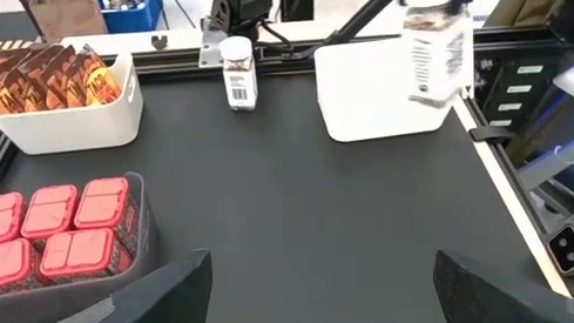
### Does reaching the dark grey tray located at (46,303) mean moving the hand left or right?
left

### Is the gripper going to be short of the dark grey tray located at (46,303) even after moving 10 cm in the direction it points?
yep

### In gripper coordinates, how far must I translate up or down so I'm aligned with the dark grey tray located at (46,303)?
down 16.6 cm

